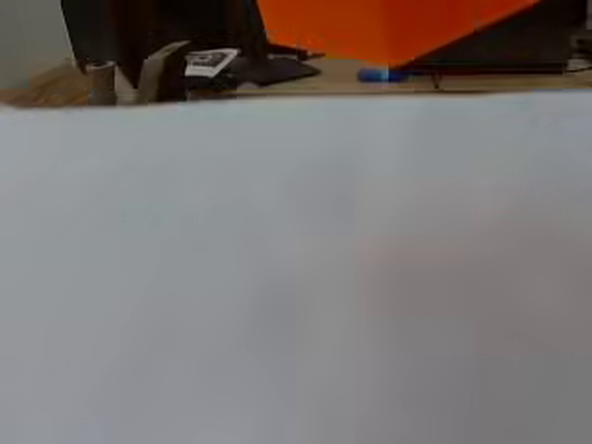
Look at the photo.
Looking through the camera, the small tag at column 211, row 61 is about 1.9 metres away.
In camera coordinates, the surface at column 546, row 24 has a depth of 1.1 metres.
The real-world distance between the surface at column 546, row 24 and the small tag at column 211, row 61 is approximately 1.1 metres.
The surface at column 26, row 71 lies at roughly 3.8 metres from the camera.
The distance separating the surface at column 26, row 71 and the surface at column 513, row 19 is roughly 3.5 metres.
From where the picture was taken, the surface at column 285, row 82 is about 1.3 metres away.
The vector from the surface at column 459, row 50 to the surface at column 285, row 82 has a length of 0.4 metres.
The photo places the surface at column 308, row 86 at a depth of 1.3 metres.
